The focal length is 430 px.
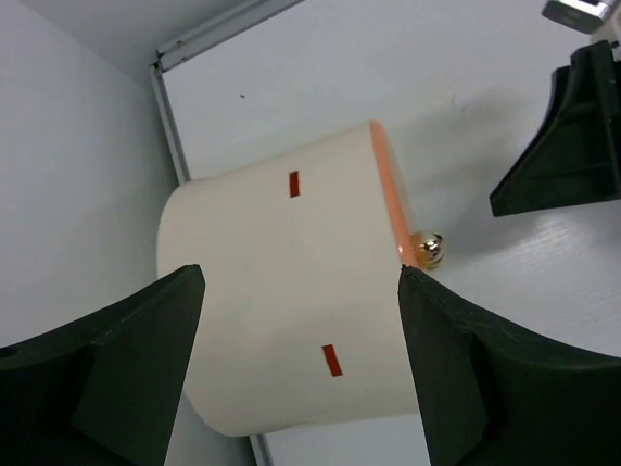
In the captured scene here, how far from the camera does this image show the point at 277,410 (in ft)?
0.933

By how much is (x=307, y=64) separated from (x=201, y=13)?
7.65 inches

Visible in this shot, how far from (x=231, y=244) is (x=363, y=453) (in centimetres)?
32.8

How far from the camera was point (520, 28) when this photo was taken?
48.1 cm

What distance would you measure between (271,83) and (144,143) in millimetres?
242

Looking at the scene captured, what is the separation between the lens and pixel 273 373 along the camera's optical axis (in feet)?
0.882

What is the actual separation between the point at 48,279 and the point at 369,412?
0.341 m

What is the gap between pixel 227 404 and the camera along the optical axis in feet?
0.938

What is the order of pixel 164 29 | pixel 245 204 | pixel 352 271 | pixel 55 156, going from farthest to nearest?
pixel 164 29
pixel 55 156
pixel 245 204
pixel 352 271

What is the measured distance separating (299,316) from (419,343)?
143 millimetres

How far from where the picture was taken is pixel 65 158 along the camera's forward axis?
1.647 feet

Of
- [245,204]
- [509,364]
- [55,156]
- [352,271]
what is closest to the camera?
[509,364]

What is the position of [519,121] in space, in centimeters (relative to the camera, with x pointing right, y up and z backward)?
(23.5, 12.6, -47.0)

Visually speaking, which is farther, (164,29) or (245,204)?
(164,29)

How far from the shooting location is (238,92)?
0.574 meters

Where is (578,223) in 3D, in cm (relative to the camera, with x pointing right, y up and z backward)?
(28.3, 1.0, -44.2)

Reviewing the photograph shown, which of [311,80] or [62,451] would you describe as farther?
[311,80]

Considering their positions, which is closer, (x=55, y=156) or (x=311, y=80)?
(x=55, y=156)

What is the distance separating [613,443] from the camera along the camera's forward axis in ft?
0.158

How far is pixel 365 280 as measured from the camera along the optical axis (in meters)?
0.247

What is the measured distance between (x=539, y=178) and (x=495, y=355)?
260 millimetres

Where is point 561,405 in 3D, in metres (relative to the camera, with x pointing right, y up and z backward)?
(0.031, -0.021, -0.052)

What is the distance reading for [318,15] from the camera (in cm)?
55.5
